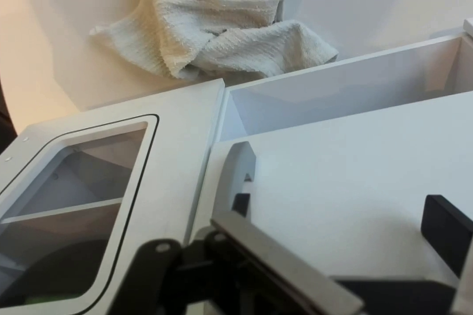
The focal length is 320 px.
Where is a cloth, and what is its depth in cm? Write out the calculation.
Location: (214, 39)
Edge pixels: (97, 40), (322, 40)
Size in pixels = 322 - 97 = 225 px
Actual size ≈ 25.2 cm
Depth = focal length × actual size / size in pixels = 320 × 25.2 / 225 = 35.8 cm
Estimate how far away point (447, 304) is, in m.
0.084
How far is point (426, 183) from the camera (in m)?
0.189
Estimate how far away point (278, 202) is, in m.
0.208
